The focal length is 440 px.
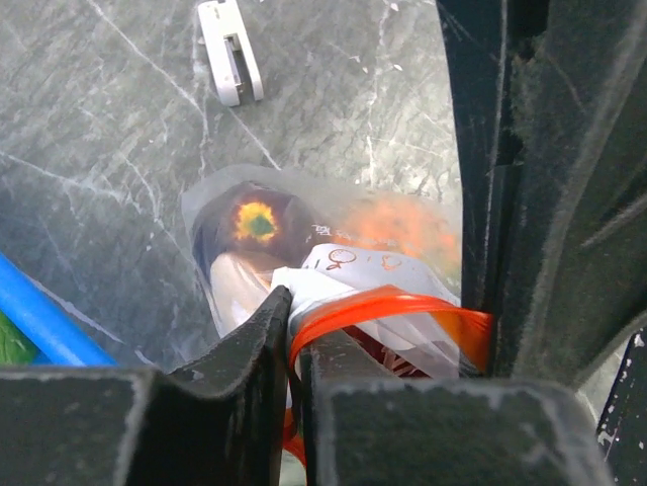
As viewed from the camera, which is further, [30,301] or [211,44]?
[211,44]

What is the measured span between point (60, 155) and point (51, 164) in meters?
0.011

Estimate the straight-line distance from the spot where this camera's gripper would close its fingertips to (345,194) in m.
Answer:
0.229

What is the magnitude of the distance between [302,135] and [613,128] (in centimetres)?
34.0

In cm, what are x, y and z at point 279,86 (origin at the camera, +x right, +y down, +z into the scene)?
(-4.1, -14.4, 40.1)

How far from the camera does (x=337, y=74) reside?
0.410 m

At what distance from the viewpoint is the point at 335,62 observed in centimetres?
41.4

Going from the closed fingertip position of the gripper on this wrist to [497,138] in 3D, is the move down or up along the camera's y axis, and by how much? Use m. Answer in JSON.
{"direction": "up", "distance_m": 0.036}

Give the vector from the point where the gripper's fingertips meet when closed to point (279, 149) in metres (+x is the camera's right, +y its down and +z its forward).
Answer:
(-0.029, -0.100, 0.231)

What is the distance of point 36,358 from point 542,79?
349 millimetres

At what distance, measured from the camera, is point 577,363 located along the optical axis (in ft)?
0.256

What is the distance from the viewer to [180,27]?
417 mm

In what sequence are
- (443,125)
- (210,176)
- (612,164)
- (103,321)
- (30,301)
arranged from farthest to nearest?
(443,125) → (210,176) → (103,321) → (30,301) → (612,164)

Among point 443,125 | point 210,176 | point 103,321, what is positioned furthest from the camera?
point 443,125

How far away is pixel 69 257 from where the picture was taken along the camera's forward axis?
1.107ft

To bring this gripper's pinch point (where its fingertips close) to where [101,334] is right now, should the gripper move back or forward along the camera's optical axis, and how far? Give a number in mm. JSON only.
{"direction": "forward", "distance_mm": 171}

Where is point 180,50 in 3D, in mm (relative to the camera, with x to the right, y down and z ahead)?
(-135, -182, 408)

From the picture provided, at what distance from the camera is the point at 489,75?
2.89 inches

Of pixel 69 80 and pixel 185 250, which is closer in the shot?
pixel 185 250

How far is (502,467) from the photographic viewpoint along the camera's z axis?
0.030 meters

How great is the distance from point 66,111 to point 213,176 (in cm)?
14.8

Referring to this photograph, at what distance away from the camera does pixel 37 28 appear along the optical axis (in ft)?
1.332

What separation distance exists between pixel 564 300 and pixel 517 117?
3.1 centimetres

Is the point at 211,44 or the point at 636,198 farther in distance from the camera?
the point at 211,44

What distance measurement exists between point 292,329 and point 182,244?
256 millimetres

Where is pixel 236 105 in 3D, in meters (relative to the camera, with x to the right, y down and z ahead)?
(-0.078, -0.122, 0.387)

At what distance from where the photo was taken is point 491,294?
0.078 m
